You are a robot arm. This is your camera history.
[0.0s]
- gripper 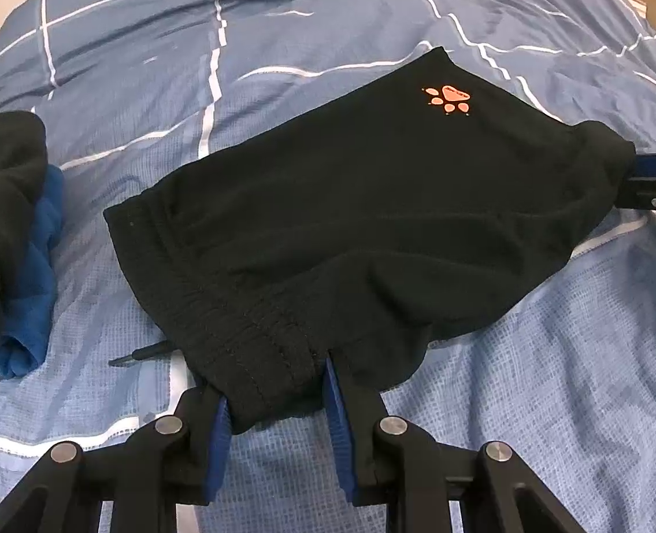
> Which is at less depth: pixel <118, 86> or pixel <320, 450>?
pixel <320, 450>
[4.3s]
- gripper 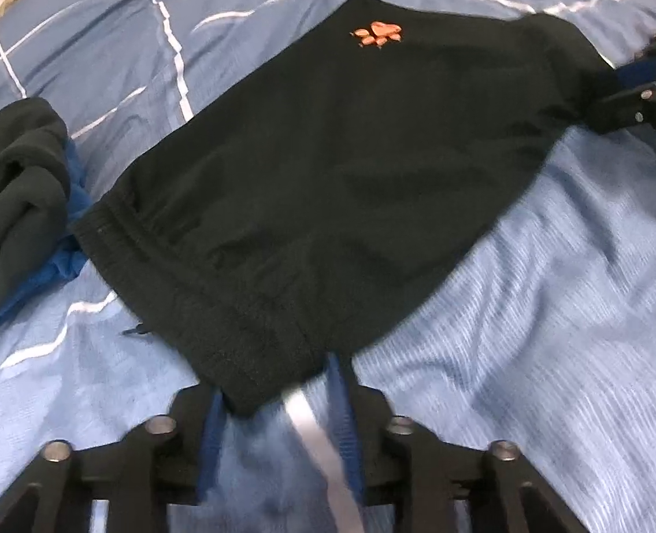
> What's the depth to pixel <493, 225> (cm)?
14.8 cm
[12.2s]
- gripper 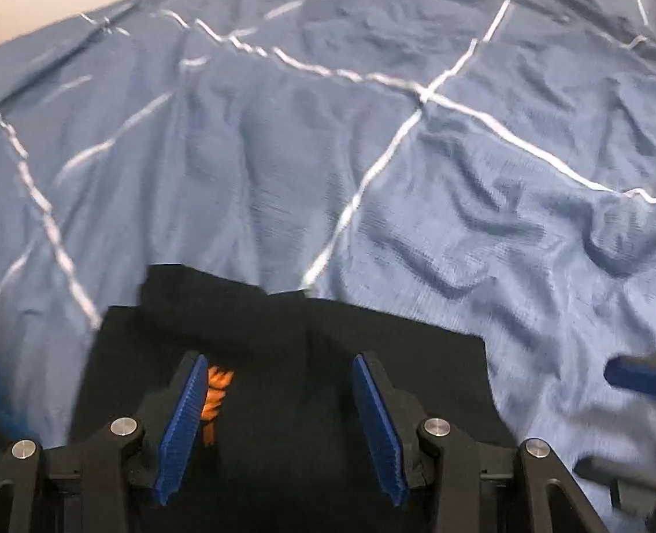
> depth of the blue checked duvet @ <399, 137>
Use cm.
26.8 cm
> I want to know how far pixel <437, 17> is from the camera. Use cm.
36.9 cm
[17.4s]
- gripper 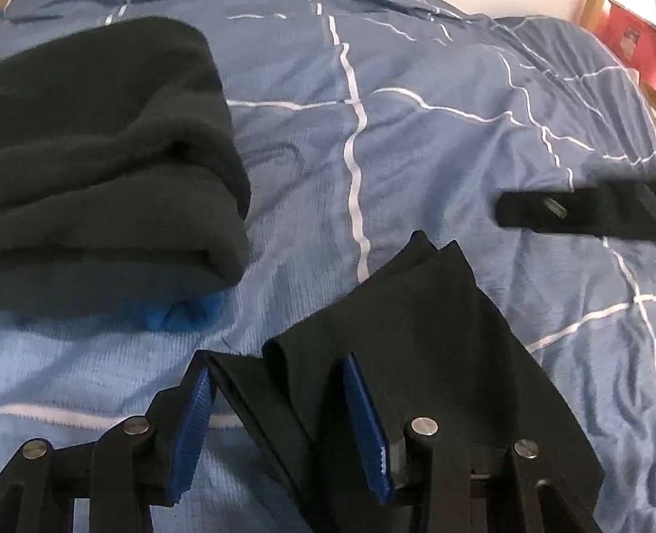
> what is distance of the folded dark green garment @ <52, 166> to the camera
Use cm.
10.9 cm
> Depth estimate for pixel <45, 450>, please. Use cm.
5.3 cm
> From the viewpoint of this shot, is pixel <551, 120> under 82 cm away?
yes
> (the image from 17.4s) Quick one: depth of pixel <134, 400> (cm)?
14.0 cm
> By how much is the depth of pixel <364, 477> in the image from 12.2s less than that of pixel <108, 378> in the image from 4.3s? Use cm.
2.1 cm
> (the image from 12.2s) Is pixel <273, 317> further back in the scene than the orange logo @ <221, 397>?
yes
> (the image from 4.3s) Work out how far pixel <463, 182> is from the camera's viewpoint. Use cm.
15.3 cm
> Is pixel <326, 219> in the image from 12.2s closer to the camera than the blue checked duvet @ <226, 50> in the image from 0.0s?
yes
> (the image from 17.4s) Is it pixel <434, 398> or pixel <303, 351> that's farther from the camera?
pixel <434, 398>
